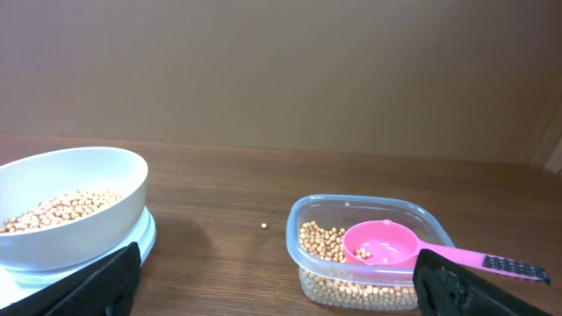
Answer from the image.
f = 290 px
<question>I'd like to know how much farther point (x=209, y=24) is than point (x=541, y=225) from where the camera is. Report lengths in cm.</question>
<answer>10.8 centimetres</answer>
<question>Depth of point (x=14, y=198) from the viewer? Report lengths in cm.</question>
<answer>31.4 centimetres</answer>
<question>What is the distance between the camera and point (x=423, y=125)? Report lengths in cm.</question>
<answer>59.5 centimetres</answer>
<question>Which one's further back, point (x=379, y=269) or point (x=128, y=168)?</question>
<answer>point (x=128, y=168)</answer>
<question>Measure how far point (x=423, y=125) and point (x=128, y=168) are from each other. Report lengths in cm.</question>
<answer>55.4 centimetres</answer>
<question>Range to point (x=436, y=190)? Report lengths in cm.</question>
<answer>50.2 centimetres</answer>
